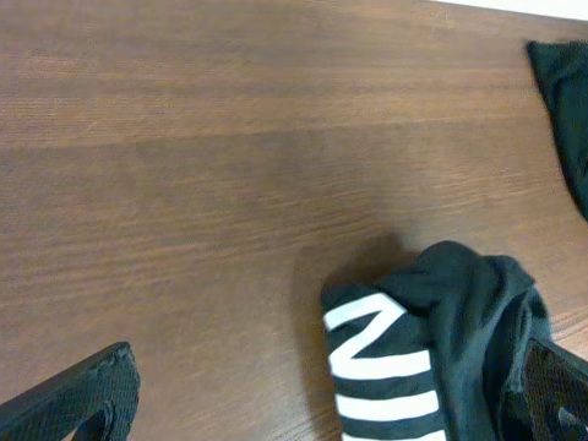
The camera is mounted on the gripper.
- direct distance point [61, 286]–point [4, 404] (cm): 23
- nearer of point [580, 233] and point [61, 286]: point [61, 286]
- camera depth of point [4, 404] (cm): 7
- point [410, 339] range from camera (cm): 28
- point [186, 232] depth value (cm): 31
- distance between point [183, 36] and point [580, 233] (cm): 51
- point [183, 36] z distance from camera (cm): 34
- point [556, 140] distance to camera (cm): 49
